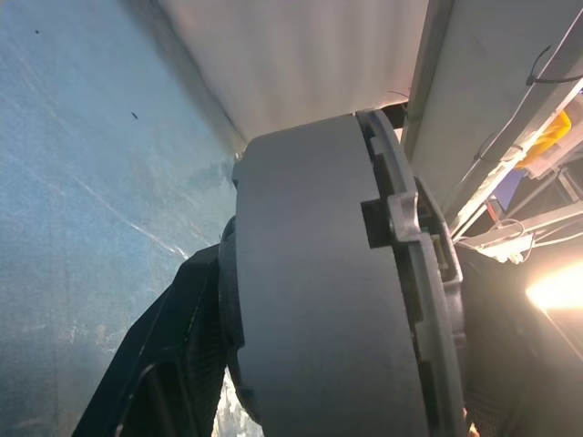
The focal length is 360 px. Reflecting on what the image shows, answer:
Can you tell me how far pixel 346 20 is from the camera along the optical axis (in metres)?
0.559

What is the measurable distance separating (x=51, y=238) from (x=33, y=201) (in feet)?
0.056

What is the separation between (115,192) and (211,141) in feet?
1.071

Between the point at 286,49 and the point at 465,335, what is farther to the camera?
the point at 286,49

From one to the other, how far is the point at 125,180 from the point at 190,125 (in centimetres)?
23.6

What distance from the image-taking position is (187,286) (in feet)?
0.246

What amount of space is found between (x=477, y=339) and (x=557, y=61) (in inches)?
13.78

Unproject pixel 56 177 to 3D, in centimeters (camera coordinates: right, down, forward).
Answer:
(-11.4, -2.2, 16.8)

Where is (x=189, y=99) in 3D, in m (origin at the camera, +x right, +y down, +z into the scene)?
(-0.143, -0.169, 0.489)

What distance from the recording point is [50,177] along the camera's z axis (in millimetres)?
164

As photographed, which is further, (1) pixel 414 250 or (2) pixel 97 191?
(2) pixel 97 191

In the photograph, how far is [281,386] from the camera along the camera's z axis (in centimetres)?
6.1

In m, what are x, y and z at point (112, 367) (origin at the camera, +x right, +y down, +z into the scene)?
(-0.032, 0.026, 0.063)

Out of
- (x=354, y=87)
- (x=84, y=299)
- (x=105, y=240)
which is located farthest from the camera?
(x=354, y=87)

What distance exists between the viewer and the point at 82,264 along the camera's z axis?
0.164m

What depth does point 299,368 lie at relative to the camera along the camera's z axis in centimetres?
6.0

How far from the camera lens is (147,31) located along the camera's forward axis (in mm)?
405

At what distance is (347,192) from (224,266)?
31 millimetres

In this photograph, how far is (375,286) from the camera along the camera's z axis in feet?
0.201

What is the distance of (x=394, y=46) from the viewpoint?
2.047 feet

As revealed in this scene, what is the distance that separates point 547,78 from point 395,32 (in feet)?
1.089

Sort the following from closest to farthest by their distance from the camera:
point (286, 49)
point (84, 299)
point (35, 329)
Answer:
point (35, 329) → point (84, 299) → point (286, 49)

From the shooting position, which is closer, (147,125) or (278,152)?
(278,152)
